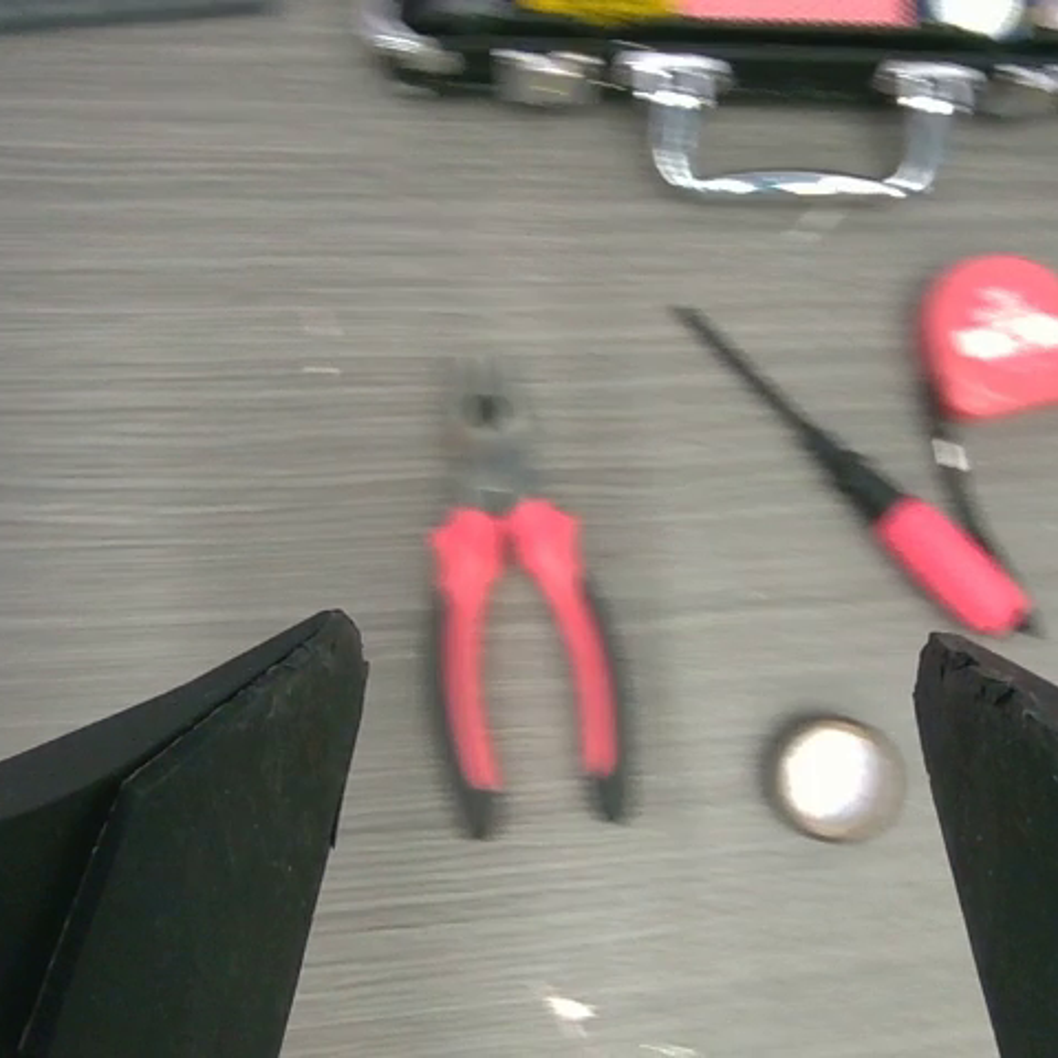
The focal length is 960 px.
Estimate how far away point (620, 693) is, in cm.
31.8
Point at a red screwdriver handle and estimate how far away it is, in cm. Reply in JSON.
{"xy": [926, 541], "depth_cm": 32.7}
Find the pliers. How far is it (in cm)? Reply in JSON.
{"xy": [503, 519], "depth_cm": 31.6}
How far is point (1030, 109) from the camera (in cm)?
36.3
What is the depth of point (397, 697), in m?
0.31
